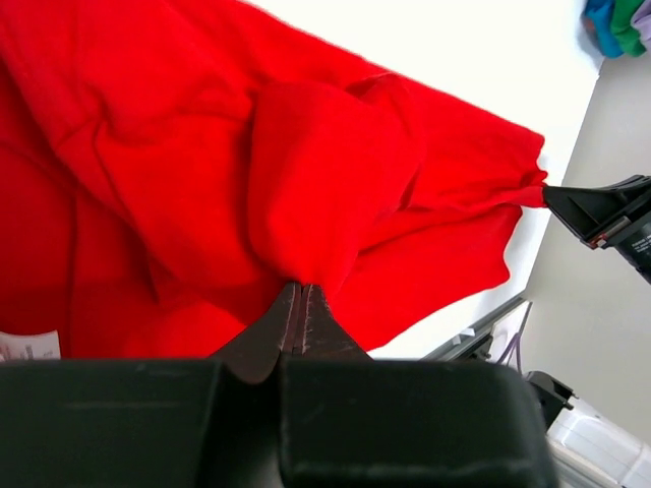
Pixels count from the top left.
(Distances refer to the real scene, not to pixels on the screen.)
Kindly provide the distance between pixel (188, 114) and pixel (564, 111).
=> 60.6 centimeters
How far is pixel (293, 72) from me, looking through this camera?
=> 21.2 centimeters
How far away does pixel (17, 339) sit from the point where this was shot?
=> 15.7 centimeters
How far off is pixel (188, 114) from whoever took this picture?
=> 17.5 centimeters
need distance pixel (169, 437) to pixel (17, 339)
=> 16.6 centimeters
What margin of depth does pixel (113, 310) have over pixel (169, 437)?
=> 14.4 centimeters
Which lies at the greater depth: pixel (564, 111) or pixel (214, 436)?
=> pixel (564, 111)
